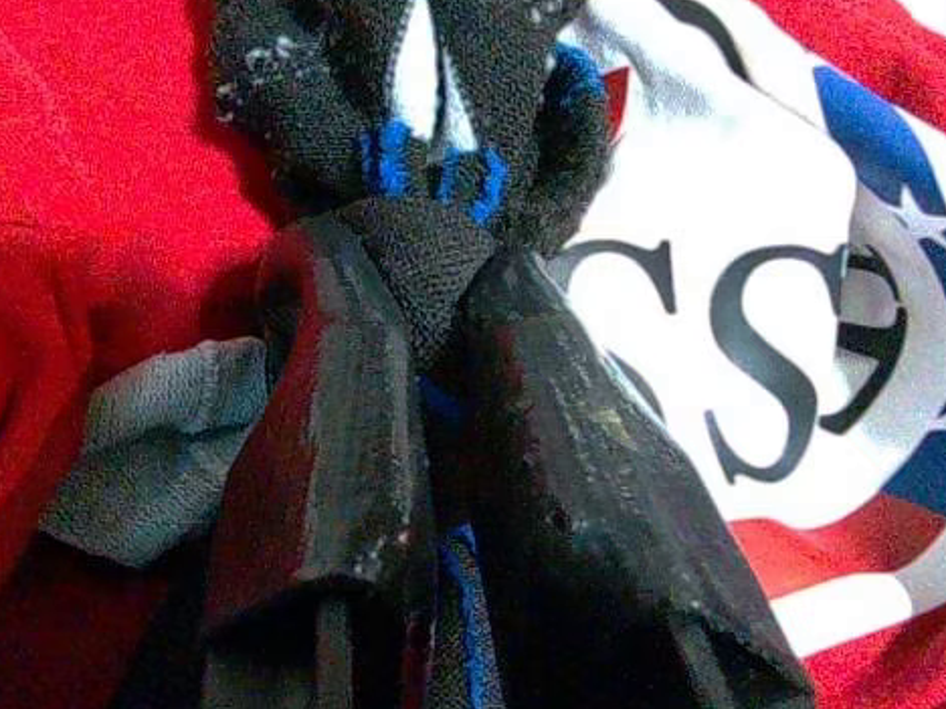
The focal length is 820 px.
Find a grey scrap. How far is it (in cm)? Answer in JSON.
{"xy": [152, 457], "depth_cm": 9.9}
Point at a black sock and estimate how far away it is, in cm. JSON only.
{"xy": [403, 3], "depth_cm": 9.9}
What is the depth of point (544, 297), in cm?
7.7
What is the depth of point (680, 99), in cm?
12.0
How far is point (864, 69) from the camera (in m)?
0.132
